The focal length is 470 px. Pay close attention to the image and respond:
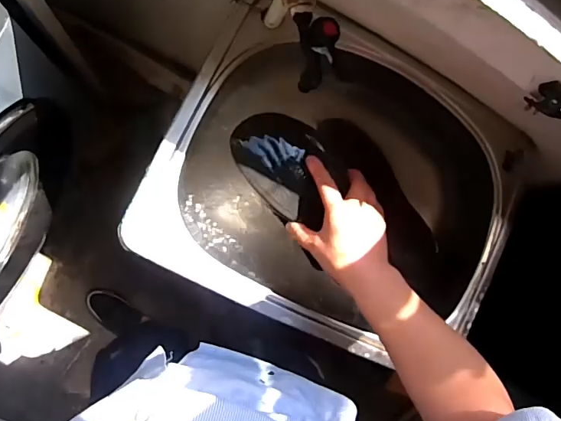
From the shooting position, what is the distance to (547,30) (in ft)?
0.987

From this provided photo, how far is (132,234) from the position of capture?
1.788 ft

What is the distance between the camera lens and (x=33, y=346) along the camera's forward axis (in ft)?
3.896

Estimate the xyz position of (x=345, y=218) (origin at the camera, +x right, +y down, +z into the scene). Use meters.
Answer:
(0.072, 0.010, 0.517)

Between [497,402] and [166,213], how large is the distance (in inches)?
16.58

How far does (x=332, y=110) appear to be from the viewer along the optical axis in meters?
0.715

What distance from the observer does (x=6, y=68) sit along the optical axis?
0.497 meters

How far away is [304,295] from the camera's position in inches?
26.20

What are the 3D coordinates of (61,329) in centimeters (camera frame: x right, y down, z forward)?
(-60.6, 34.4, 119.2)

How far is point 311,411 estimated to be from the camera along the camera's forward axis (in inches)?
17.39

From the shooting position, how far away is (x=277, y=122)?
549 mm

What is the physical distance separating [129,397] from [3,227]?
0.613 m

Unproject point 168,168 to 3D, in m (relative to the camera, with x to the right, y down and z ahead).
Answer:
(-0.133, -0.050, 0.551)

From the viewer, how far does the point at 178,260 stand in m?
0.555
